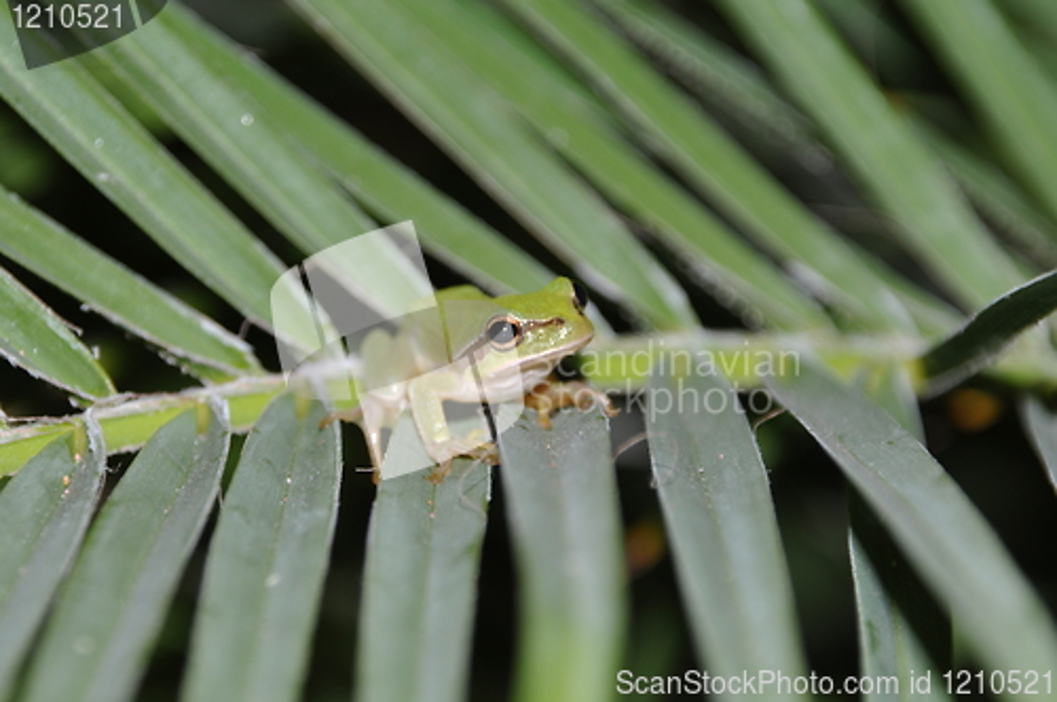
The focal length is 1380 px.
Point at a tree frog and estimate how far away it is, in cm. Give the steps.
Position in the image: (472, 364)
Edges: (328, 419), (588, 322)
Apparent size = sqrt((588 - 328)^2 + (419 - 322)^2) = 278 px
True size ≈ 3.7 cm
Depth = focal length * true size / apparent size = 1380 * 3.7 / 278 = 18.4 cm
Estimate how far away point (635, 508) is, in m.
0.23
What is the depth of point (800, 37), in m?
0.20
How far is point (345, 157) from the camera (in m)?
0.18
